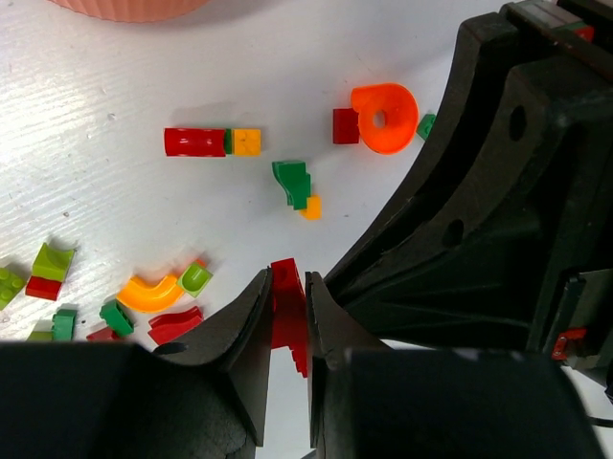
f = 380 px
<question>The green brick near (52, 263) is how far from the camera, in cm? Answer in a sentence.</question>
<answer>Seen from the camera, the green brick near (52, 263) lies at a depth of 21.0 centimetres.</answer>
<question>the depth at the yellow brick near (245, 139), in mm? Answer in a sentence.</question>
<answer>Along the camera's viewing axis, the yellow brick near (245, 139) is 225 millimetres out.</answer>
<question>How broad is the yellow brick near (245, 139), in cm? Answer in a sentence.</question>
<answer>Side to side, the width of the yellow brick near (245, 139) is about 1.7 centimetres.</answer>
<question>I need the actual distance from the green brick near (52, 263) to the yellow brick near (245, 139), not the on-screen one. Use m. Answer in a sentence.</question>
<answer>Measured in 3D, the distance from the green brick near (52, 263) to the yellow brick near (245, 139) is 0.131 metres.</answer>
